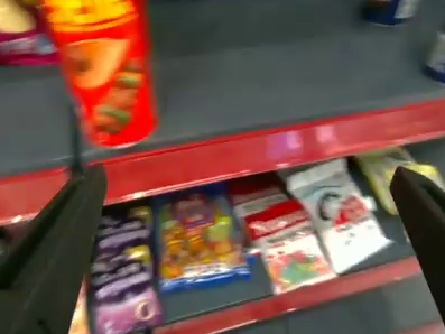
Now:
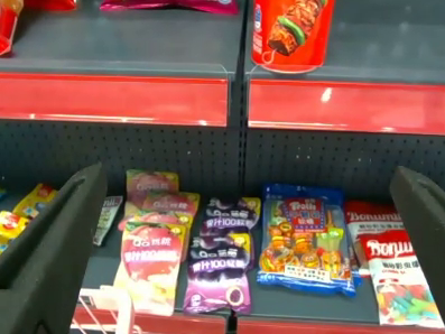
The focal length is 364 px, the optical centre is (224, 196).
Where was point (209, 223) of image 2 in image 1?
[103, 244]
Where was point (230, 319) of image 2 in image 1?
[146, 333]
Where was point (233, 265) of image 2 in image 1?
[136, 280]
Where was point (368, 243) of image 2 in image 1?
[251, 225]
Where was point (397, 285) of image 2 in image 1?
[283, 256]
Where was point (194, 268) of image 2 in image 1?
[100, 295]
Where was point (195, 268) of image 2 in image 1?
[101, 294]
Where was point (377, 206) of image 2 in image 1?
[256, 183]
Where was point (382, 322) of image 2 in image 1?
[277, 292]
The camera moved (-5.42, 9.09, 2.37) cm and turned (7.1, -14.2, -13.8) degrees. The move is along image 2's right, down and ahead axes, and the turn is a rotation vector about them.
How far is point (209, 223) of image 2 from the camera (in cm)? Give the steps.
Match in image 1: (103, 244)
Lens distortion: small
Without the rotation = (103, 244) rotated by (-7.1, 14.2, 13.8) degrees = (182, 268)
Disparity in y = 268 - 223 = 45 px
Pixels from centre = 268 - 196 = 72 px
Depth = (focal length × move down - pixels from centre × move ahead) / disparity = (364 × 9.09 - 72 × 2.37) / 45 = (3308.76 - 170.64) / 45 = 3138.12 / 45 = 69.7 cm
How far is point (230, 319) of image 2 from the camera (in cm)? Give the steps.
Match in image 1: (146, 333)
Lens distortion: small
Without the rotation = (146, 333) rotated by (-7.1, 14.2, 13.8) degrees = (199, 369)
Disparity in y = 369 - 319 = 50 px
Pixels from centre = 369 - 196 = 173 px
Depth = (focal length × move down - pixels from centre × move ahead) / disparity = (364 × 9.09 - 173 × 2.37) / 50 = (3308.76 - 410.01) / 50 = 2898.75 / 50 = 58.0 cm
